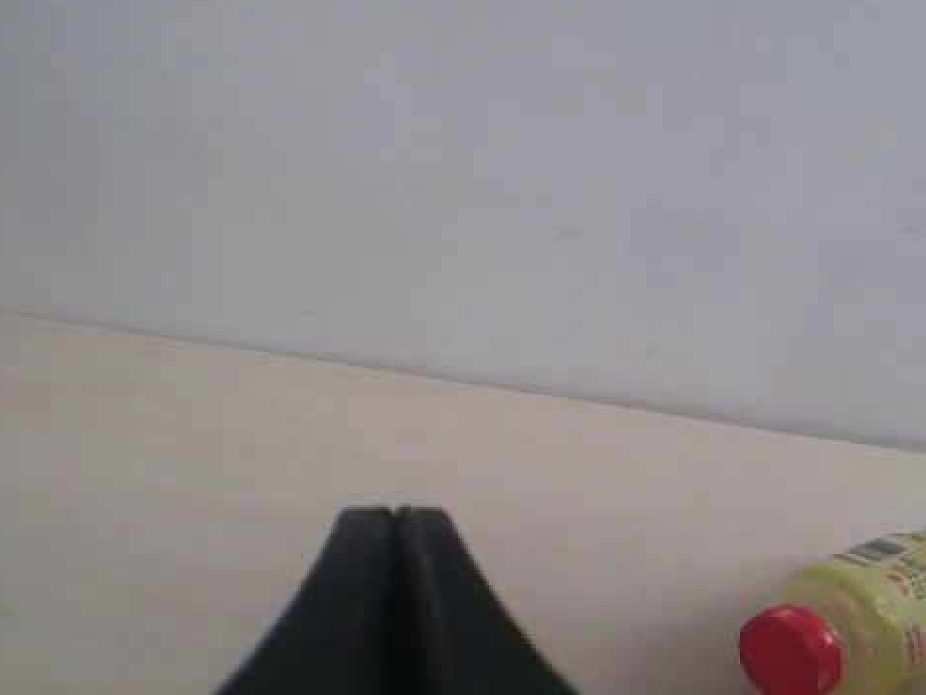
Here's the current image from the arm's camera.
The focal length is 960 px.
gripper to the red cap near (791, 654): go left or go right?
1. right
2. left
1
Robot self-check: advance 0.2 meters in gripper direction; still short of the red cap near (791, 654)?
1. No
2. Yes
2
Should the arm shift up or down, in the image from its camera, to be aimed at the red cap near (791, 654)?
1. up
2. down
2
